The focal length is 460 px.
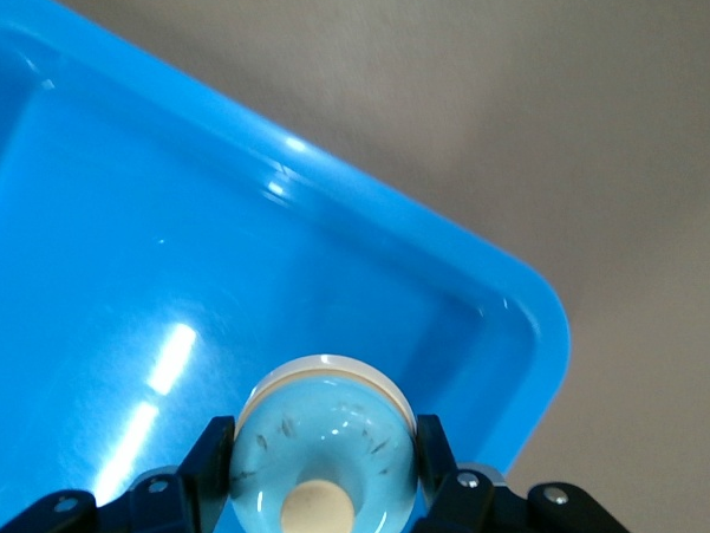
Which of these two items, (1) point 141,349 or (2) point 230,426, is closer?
(2) point 230,426

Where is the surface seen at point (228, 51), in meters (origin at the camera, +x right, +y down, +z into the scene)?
(-0.052, -0.089, 0.188)

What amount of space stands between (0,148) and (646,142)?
0.886ft

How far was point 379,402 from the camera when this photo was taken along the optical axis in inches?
5.29

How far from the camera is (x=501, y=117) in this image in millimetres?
193

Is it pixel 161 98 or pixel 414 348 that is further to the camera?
pixel 414 348

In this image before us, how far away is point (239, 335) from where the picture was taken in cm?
19.9

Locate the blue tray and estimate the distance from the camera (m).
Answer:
(494, 300), 0.179 m

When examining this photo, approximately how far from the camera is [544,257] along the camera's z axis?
0.659ft

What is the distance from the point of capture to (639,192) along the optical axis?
0.20m

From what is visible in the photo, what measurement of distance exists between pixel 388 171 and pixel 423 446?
0.11 metres

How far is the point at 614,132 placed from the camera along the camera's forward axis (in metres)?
0.20

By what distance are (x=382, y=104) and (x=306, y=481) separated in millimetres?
146

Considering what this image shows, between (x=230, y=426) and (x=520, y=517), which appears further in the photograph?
(x=230, y=426)

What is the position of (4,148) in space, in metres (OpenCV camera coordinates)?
(-0.143, -0.048, 0.184)

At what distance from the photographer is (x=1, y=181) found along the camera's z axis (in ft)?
0.62

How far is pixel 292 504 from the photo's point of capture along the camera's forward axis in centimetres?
11.8

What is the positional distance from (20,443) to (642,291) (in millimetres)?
288
